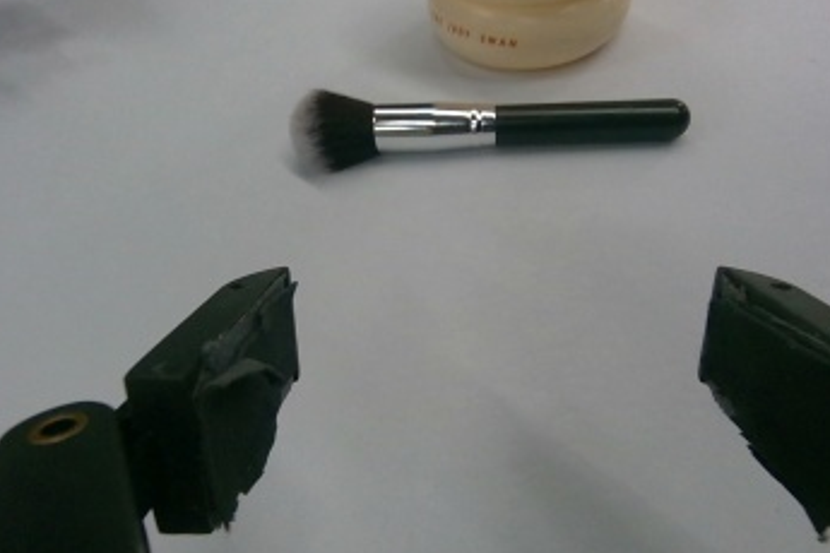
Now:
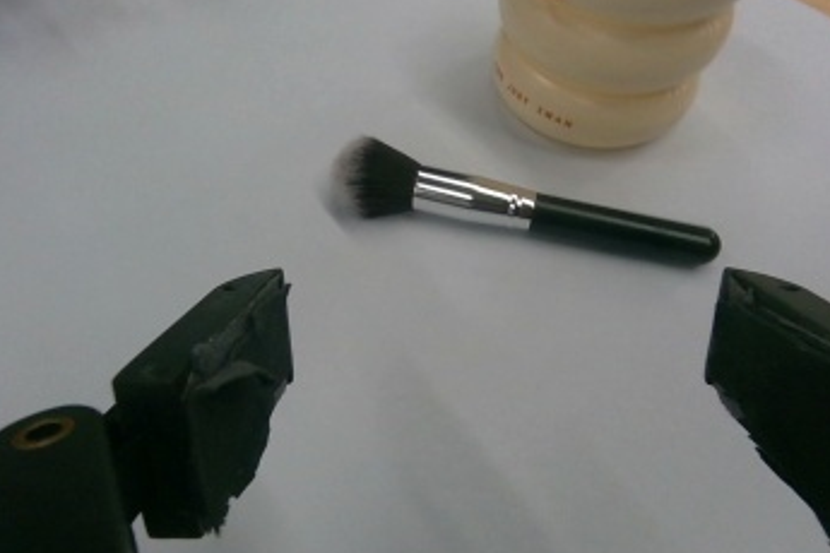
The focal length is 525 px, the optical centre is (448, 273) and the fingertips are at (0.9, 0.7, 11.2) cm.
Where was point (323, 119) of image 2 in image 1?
[276, 100]
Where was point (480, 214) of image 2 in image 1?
[444, 138]
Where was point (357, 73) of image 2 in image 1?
[302, 58]
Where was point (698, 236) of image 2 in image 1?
[665, 108]
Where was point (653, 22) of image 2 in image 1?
out of view
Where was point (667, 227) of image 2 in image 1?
[631, 106]
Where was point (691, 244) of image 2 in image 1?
[659, 116]
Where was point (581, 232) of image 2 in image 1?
[547, 131]
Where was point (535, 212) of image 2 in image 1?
[497, 123]
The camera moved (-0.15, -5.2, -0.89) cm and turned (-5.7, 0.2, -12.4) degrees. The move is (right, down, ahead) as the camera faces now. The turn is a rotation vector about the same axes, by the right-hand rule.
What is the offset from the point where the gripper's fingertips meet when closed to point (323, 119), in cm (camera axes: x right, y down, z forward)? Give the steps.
Match in image 1: (276, 100)
Lens distortion: small
With the camera's turn undone = (276, 100) rotated by (5.7, -0.2, 12.4) degrees = (315, 5)
Shift in y = 5 − 119 = -114 px
Pixels from centre = 5 − 273 = -268 px
Depth = (focal length × move down − pixels from centre × move ahead) / shift = (525 × (-5.2) − (-268) × (-0.89)) / (-114) = (-2730 − 238.52) / (-114) = -2968.52 / (-114) = 26.0 cm
Right of the camera = (x − centre x) × depth / focal length = (323 − 448) × 26.0 / 525 = -6.2 cm
Down from the camera = (y − centre y) × depth / focal length = (119 − 273) × 26.0 / 525 = -7.6 cm
From the fingertips = (right, down, depth) − fingertips = (-6.2, -7.6, 26.0) − (0.9, 0.7, 11.2) = (-7.1, -8.3, 14.8) cm
Between the fingers? no
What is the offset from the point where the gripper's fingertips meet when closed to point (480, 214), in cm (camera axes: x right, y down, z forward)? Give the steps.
Match in image 1: (444, 138)
Lens distortion: small
With the camera's turn undone = (444, 138) rotated by (5.7, -0.2, 12.4) degrees = (478, 83)
Shift in y = 83 − 214 = -131 px
Pixels from centre = 83 − 273 = -190 px
Depth = (focal length × move down − pixels from centre × move ahead) / shift = (525 × (-5.2) − (-190) × (-0.89)) / (-131) = (-2730 − 169.1) / (-131) = -2899.1 / (-131) = 22.1 cm
Right of the camera = (x − centre x) × depth / focal length = (480 − 448) × 22.1 / 525 = 1.3 cm
Down from the camera = (y − centre y) × depth / focal length = (214 − 273) × 22.1 / 525 = -2.5 cm
From the fingertips = (right, down, depth) − fingertips = (1.3, -2.5, 22.1) − (0.9, 0.7, 11.2) = (0.4, -3.2, 10.9) cm
Between the fingers? no
